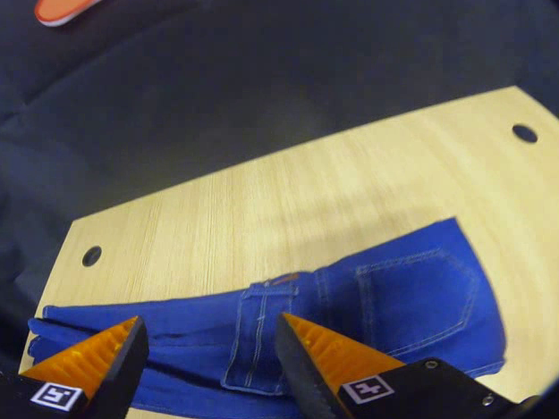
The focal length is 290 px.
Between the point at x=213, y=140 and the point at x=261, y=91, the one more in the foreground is the point at x=261, y=91.
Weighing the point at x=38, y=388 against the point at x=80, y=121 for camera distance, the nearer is the point at x=38, y=388.
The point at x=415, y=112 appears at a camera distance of 451 mm.
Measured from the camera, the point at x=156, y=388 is 232 mm away.
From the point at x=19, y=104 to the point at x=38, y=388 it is 449 mm.
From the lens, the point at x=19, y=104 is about 265 mm away.
